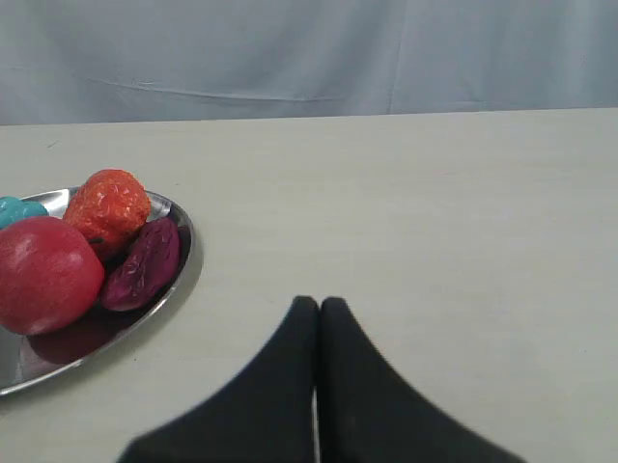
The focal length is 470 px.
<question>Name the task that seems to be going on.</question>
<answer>Possibly picking or placing items on a plate</answer>
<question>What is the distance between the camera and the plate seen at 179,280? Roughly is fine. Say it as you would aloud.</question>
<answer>thirty-eight centimetres</answer>
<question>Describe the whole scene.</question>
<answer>A round metal plate at the left edge of a pale tabletop holds a round red item, a bumpy orange-red item, a dark purple-red item and something teal. The rest of the table is mostly empty, with a dark gripper at the bottom and a light grey-blue backdrop behind.</answer>
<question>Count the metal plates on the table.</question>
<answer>One plate</answer>
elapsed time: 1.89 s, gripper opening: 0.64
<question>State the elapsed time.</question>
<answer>The elapsed time is 1.89 s.</answer>
